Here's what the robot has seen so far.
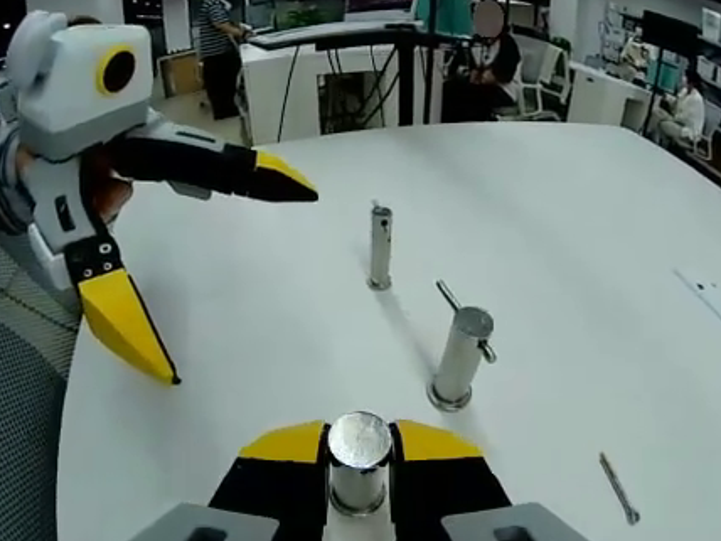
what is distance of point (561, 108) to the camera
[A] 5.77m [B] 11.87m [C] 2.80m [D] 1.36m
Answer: [C]
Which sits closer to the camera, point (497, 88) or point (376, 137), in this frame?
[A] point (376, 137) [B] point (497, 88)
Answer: [A]
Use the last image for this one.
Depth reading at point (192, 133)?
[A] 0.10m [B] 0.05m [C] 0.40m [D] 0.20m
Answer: [D]
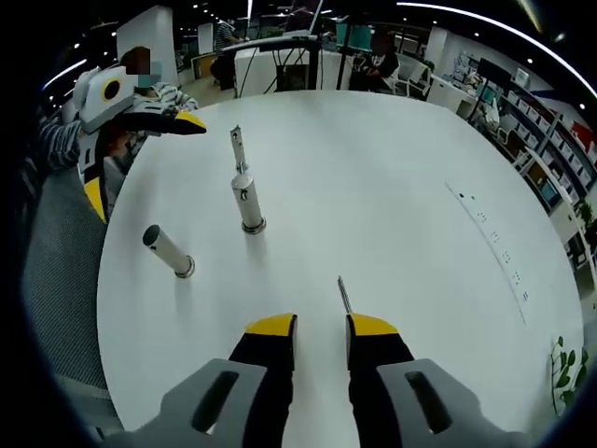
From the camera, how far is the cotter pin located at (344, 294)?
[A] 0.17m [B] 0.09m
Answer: [A]
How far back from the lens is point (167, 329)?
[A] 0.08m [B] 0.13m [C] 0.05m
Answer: [B]
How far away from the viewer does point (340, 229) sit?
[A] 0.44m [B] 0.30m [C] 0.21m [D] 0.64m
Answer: [C]
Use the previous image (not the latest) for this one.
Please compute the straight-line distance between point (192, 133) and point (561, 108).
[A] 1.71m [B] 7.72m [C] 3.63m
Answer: [C]
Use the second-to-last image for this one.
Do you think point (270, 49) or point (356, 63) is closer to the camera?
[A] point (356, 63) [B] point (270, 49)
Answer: [B]
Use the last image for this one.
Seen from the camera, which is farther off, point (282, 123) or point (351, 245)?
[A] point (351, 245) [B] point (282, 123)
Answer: [B]
